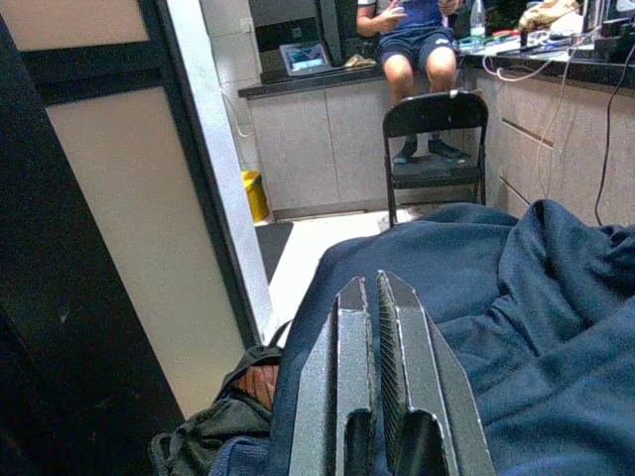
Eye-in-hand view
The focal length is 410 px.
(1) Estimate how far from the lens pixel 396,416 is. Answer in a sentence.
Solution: The distance from the camera to pixel 396,416 comes out to 2.8 inches.
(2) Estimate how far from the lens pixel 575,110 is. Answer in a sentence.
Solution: The distance from the camera to pixel 575,110 comes out to 41.3 inches.
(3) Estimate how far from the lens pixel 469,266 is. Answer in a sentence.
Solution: The distance from the camera to pixel 469,266 comes out to 8.6 inches.
